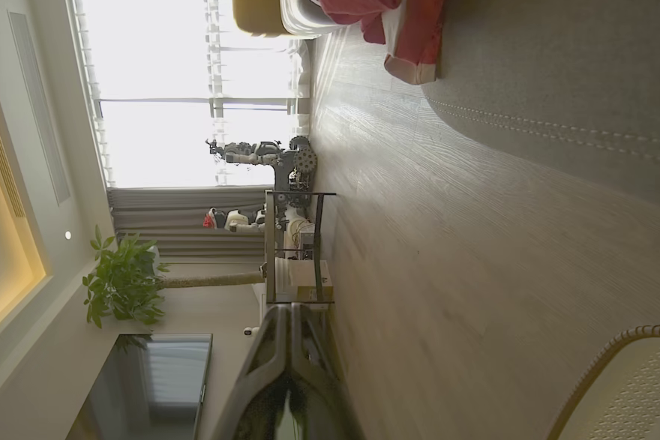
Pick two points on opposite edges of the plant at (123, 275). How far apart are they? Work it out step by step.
Physical span ≈ 95.0 cm
Endpoints: (121, 320), (126, 233)
Span in the image = sqrt((126 - 121)^2 + (320 - 233)^2) = 87 px
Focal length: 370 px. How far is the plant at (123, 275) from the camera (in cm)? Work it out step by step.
Distance = focal length * physical span / span in the image = 370 * 95.0 / 87 = 404.0 cm
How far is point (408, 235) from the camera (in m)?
1.28
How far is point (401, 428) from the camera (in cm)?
141.3
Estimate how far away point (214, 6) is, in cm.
350.1
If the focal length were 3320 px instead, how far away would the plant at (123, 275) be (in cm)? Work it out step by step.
Distance = focal length * physical span / span in the image = 3320 * 95.0 / 87 = 3625.3 cm
